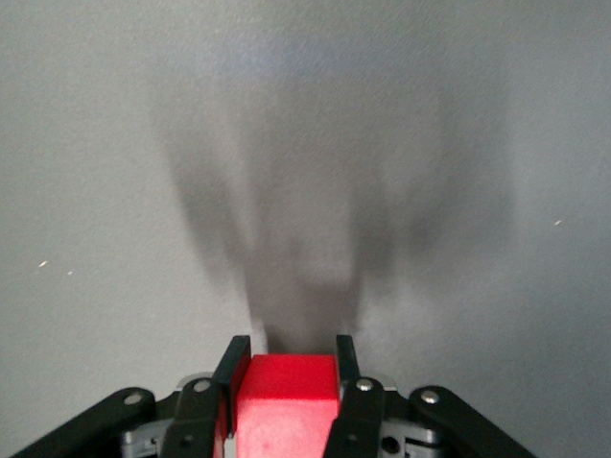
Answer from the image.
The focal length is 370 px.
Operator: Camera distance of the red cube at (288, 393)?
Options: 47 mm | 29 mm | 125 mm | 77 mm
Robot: 125 mm
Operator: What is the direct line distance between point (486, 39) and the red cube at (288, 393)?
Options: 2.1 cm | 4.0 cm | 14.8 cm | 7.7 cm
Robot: 14.8 cm
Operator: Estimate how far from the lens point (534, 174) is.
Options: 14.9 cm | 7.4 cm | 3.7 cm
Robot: 14.9 cm
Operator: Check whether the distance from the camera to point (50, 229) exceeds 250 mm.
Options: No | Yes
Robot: No
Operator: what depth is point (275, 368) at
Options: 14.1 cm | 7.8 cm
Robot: 14.1 cm
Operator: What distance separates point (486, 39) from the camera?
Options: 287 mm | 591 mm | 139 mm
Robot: 139 mm
